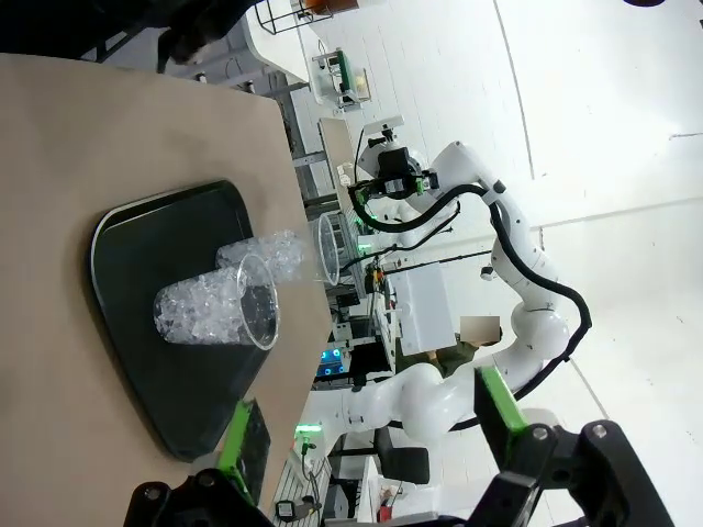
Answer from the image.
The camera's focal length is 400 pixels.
What is the depth value of the spot at pixel (468,279), in feet? Reply in plain English.
From the lens, the spot at pixel (468,279) is about 12.3ft away.
What is the distance between the camera and the spot at pixel (67,250), in feet? Reply in plain English.
In camera coordinates, the spot at pixel (67,250) has a depth of 0.9ft.
Tell me the distance from the viewpoint to the spot at pixel (238,148). (in feet) Reply in plain English.
The distance from the camera to the spot at pixel (238,148) is 2.1ft.
What distance is there between the spot at pixel (657,211) and the spot at pixel (225,318), in feet? Reply in plain English.
The real-world distance between the spot at pixel (657,211) and the spot at pixel (225,318) is approximately 14.7ft.
